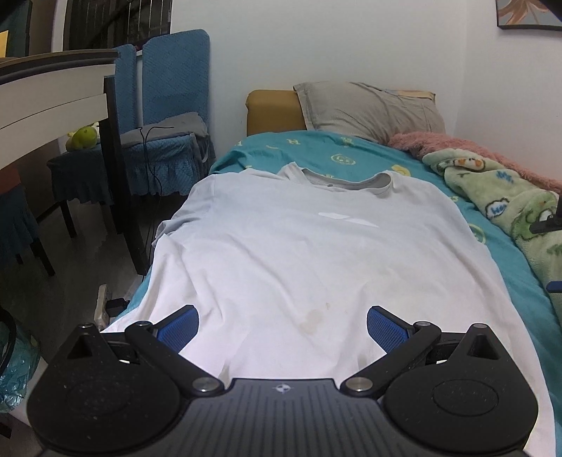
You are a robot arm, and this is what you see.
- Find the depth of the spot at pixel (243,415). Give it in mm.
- It's roughly 49 mm from the lens.
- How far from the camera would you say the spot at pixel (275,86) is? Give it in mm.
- 1089 mm from the camera.
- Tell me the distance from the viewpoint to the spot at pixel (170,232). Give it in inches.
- I'd say 16.7 in.
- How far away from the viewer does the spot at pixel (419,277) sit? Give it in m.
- 0.305 m, roughly.
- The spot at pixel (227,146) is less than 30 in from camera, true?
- no
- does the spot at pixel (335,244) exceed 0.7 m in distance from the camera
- no
